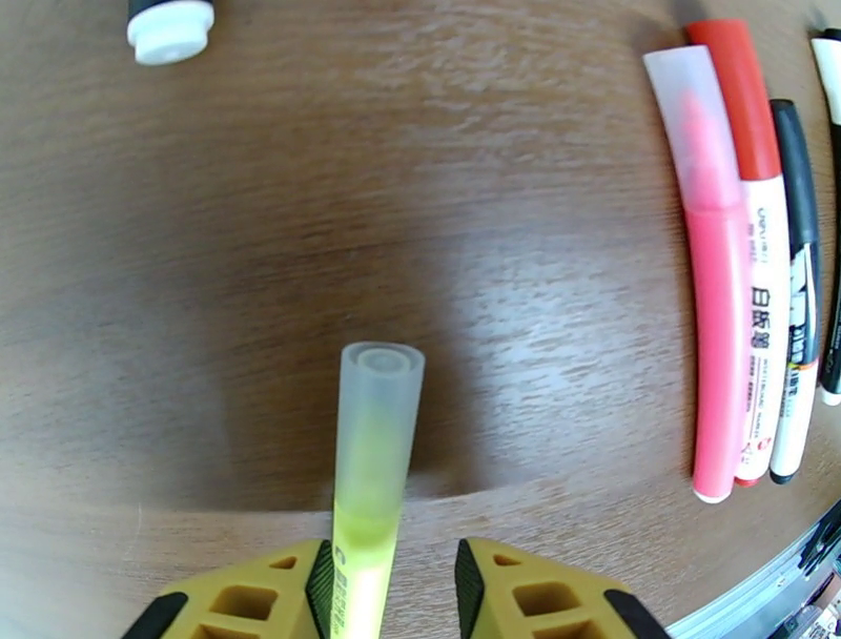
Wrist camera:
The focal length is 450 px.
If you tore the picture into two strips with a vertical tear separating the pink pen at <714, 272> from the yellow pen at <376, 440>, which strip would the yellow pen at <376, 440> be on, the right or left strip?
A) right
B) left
B
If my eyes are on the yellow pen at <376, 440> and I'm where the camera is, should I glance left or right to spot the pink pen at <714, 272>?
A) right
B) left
A
